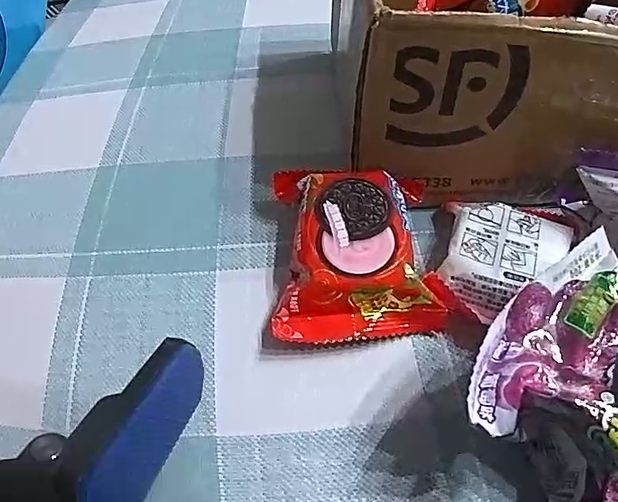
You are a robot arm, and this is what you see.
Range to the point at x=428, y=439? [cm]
Close to 16.5 centimetres.
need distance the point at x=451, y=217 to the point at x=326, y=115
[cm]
I get 10.0 centimetres.
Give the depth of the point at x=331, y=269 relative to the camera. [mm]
183 millimetres, roughly.
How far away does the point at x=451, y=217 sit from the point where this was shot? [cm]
Estimated at 22.8 centimetres.
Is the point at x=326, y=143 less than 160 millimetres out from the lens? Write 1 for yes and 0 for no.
0
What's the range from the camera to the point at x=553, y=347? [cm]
14.1 centimetres.
